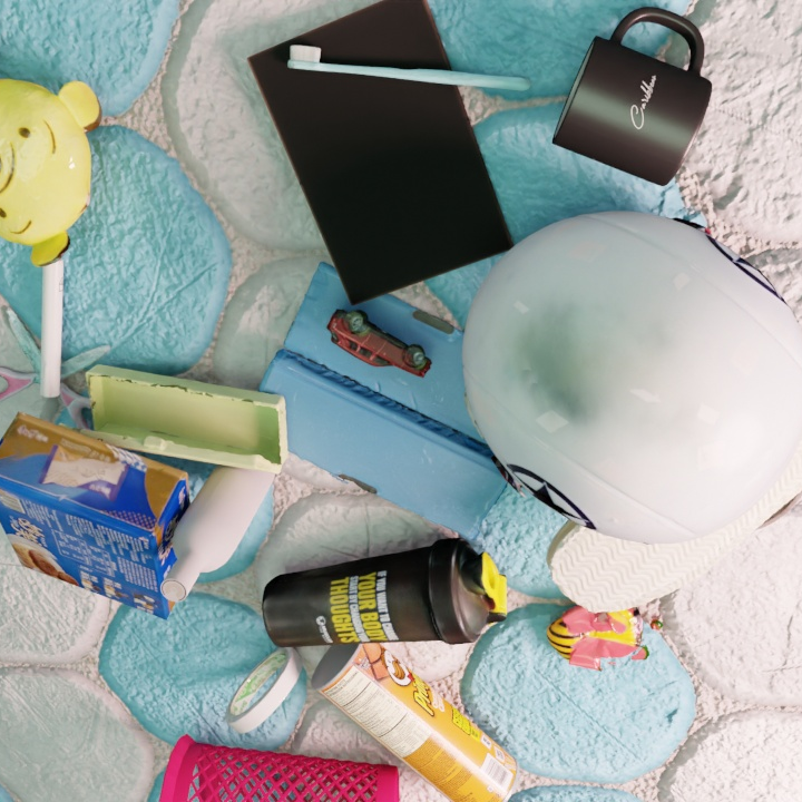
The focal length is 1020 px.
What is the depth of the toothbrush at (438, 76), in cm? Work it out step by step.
Edges: (288, 55), (528, 89)
True size across the view ≈ 17.9 cm
Size in pixels = √((528 - 288)² + (89 - 55)²) = 242 px
Distance from the camera = focal length · true size / size in pixels = 1020 · 17.9 / 242 = 75.4 cm
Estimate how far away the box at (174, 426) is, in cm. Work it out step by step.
Edges: (89, 403), (287, 436)
True size across the view ≈ 17.5 cm
Size in pixels = √((287 - 89)² + (436 - 403)²) = 201 px
Distance from the camera = focal length · true size / size in pixels = 1020 · 17.5 / 201 = 88.8 cm
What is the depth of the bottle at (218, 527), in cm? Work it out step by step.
Edges: (250, 470), (170, 605)
True size across the view ≈ 13.3 cm
Size in pixels = √((250 - 170)² + (605 - 470)²) = 157 px
Distance from the camera = focal length · true size / size in pixels = 1020 · 13.3 / 157 = 86.4 cm
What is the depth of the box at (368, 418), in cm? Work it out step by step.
Edges: (267, 371), (504, 489)
True size across the view ≈ 22.8 cm
Size in pixels = √((504 - 267)² + (489 - 371)²) = 265 px
Distance from the camera = focal length · true size / size in pixels = 1020 · 22.8 / 265 = 87.8 cm
